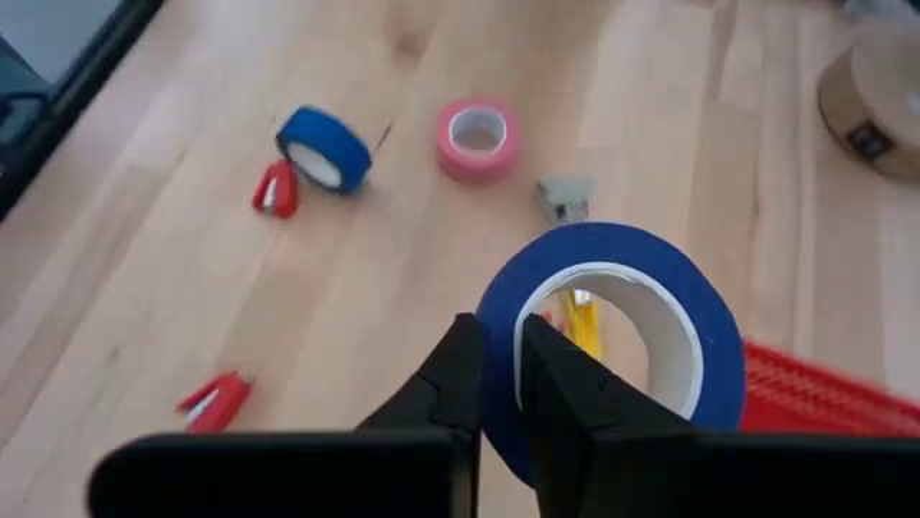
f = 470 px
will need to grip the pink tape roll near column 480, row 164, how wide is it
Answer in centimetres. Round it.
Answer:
6 cm
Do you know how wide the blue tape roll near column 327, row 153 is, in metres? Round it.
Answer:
0.06 m
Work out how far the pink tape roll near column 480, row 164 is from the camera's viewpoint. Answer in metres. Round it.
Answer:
0.33 m
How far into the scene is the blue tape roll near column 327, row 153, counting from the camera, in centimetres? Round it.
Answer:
29 cm
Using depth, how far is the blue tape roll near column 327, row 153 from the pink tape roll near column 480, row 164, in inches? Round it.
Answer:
4 in
